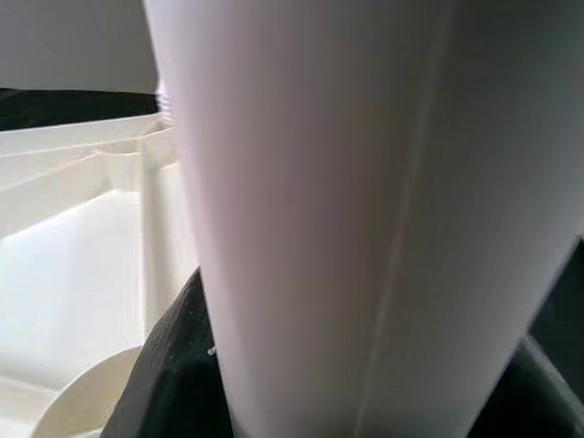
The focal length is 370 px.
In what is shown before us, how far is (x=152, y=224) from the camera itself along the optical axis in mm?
263

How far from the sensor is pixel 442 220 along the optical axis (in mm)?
46

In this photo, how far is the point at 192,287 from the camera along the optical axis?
0.07m

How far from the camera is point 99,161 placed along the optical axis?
0.33m

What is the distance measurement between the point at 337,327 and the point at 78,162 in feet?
1.12

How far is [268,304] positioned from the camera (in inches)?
2.18

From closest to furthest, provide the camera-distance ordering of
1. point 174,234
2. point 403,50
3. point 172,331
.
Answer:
1. point 403,50
2. point 172,331
3. point 174,234

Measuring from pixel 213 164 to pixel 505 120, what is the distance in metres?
0.04

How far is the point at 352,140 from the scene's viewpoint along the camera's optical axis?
4.2cm

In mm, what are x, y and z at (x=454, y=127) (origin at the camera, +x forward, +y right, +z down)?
(41, 18, -10)

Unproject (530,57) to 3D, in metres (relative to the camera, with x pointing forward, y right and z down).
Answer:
(0.038, 0.025, -0.016)

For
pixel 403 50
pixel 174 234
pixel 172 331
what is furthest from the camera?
pixel 174 234

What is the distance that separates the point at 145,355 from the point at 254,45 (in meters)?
0.05

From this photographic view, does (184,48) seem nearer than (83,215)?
Yes

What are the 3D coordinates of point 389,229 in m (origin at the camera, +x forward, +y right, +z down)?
(0.046, 0.012, 0.002)

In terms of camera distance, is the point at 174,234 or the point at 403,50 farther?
the point at 174,234

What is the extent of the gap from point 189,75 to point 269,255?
2.6cm

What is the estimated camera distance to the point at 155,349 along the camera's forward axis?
6.2 centimetres

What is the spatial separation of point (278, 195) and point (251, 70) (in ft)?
0.05

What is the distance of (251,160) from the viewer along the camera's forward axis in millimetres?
46

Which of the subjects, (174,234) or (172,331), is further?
(174,234)

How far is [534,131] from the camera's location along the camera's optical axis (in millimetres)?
43
